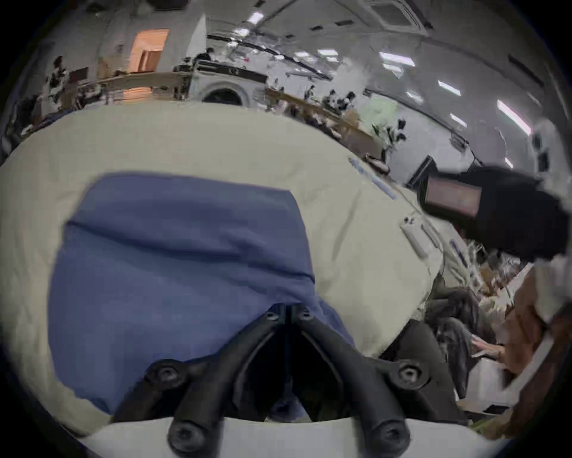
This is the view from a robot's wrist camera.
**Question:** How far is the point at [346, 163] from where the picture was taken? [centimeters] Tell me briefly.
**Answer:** That's 59.9 centimeters.

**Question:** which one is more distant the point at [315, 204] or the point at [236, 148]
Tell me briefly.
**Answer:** My answer is the point at [236, 148].

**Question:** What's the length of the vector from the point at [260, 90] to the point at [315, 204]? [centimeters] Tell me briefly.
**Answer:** roughly 136.3 centimeters

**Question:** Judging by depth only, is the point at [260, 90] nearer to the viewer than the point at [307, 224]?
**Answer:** No.

